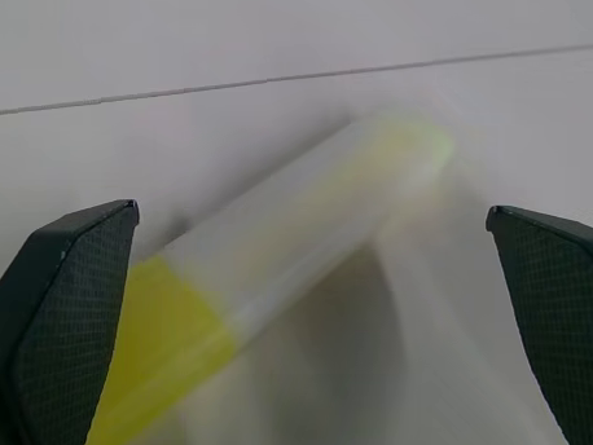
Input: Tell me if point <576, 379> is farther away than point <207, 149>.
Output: no
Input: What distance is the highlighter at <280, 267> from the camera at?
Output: 12.1 centimeters
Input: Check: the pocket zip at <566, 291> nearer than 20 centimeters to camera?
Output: no pocket zip visible
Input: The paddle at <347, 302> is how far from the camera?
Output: not in the image
